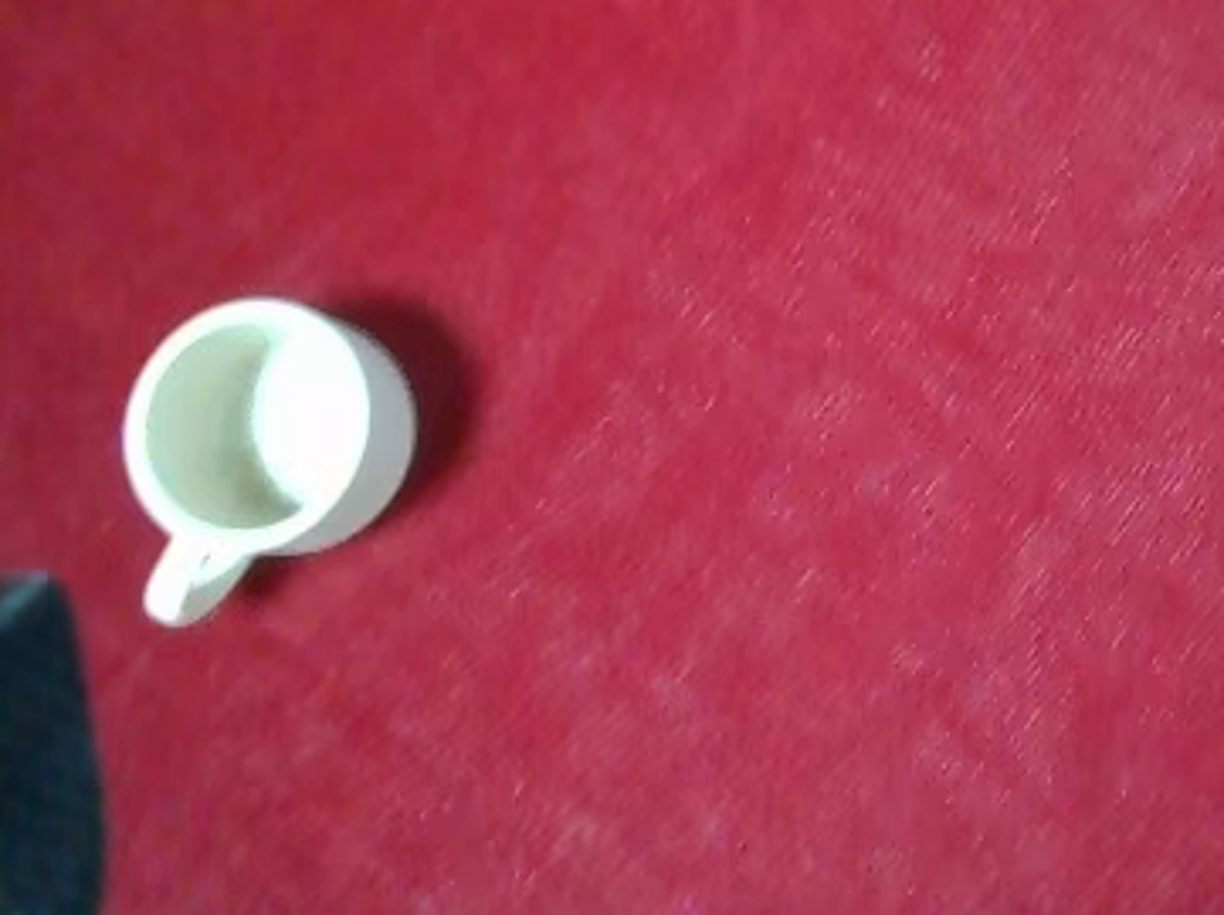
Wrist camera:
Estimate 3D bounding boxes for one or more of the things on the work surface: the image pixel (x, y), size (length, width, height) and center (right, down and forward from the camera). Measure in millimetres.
white toy cup: [255, 428]; [67, 59, 39]; [-73, -2, 493] mm

